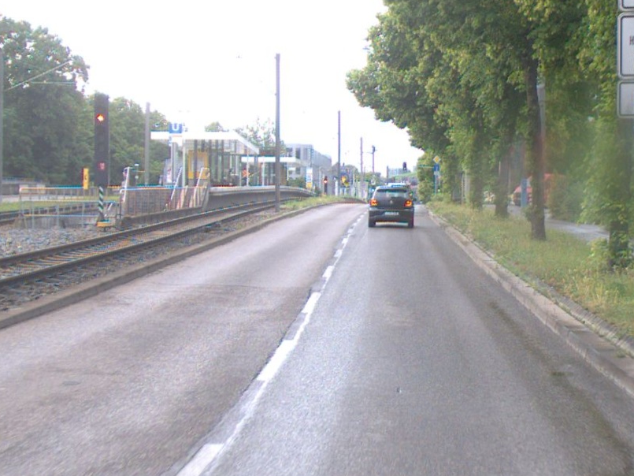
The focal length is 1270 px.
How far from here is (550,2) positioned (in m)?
28.4

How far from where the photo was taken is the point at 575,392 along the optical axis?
34.9ft

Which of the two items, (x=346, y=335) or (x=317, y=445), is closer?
(x=317, y=445)

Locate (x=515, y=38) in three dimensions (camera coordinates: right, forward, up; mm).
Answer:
(4874, 30959, 4688)

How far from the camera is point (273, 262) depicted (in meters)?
26.5

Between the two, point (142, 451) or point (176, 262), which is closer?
point (142, 451)

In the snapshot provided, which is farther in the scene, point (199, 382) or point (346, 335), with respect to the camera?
point (346, 335)

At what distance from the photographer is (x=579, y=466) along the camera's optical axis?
25.4ft

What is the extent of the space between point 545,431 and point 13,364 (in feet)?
17.1

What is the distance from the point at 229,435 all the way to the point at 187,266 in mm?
16311

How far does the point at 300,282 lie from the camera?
70.8 feet

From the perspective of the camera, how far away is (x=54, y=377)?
11.1 meters

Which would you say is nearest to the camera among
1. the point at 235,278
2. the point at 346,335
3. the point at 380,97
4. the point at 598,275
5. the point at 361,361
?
the point at 361,361

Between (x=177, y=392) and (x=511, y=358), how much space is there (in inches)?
156

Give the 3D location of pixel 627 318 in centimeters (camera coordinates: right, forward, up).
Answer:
(340, 1375, -86)

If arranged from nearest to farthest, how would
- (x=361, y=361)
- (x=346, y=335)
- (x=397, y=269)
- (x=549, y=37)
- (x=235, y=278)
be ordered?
(x=361, y=361)
(x=346, y=335)
(x=235, y=278)
(x=397, y=269)
(x=549, y=37)

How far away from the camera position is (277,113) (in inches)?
2466

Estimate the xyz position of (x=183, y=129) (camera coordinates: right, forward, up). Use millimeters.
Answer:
(-7332, 72198, 5760)

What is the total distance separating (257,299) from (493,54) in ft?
71.5

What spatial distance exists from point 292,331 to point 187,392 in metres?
4.51

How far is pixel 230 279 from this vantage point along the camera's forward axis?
22.0 metres

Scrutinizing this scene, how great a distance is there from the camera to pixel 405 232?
3958 centimetres

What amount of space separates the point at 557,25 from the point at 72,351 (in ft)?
63.8
